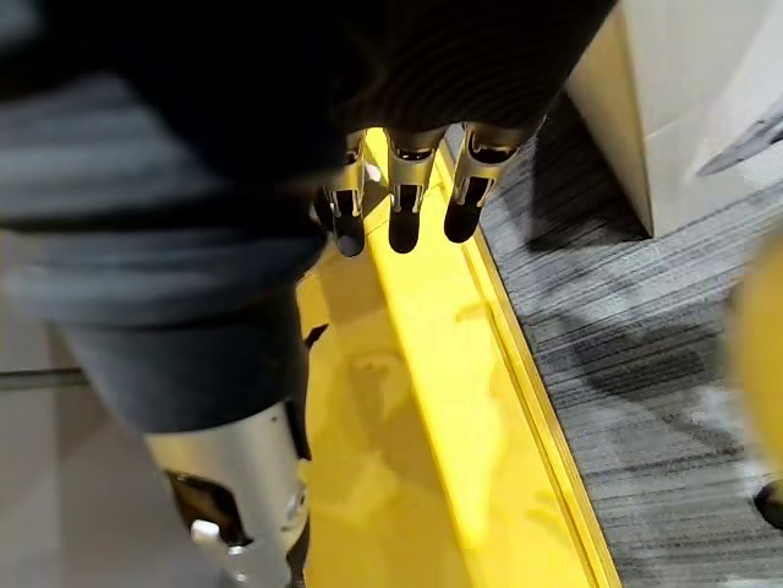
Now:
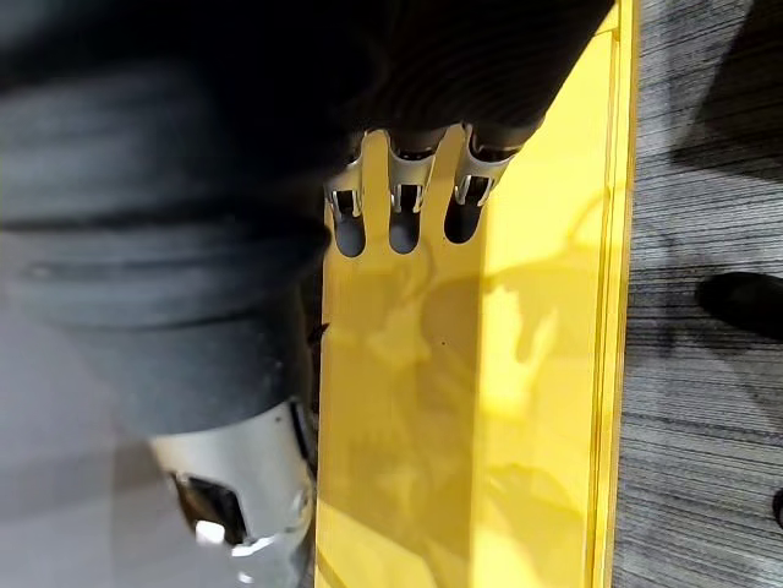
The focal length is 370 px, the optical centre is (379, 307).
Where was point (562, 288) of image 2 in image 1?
[482, 386]
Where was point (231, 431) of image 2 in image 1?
on the gripper
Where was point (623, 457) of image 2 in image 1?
[615, 518]
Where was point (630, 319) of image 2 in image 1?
[559, 383]
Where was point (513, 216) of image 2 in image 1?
[419, 335]
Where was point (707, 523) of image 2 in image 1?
[715, 561]
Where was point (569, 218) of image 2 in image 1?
[464, 325]
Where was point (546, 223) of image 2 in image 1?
[447, 334]
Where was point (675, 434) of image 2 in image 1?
[645, 479]
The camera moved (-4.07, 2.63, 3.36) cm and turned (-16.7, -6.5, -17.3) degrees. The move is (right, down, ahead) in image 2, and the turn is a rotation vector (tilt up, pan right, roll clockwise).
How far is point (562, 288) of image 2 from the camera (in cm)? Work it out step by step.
In image 1: (482, 386)
Lens distortion: small
With the camera's turn undone = (482, 386) rotated by (16.7, 6.5, 17.3) degrees = (512, 313)
Shift in x = 512 - 562 = -50 px
Pixels from centre = 512 - 379 = 133 px
Depth = (focal length * move right - pixels from centre * move ahead) / shift = (370 * (-4.07) - 133 * 3.36) / (-50) = (-1505.9 - 446.88) / (-50) = -1952.78 / (-50) = 39.1 cm
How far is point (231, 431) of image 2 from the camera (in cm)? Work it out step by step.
In image 1: it moves with the camera, so can't triangulate
Depth ≈ 5.6 cm
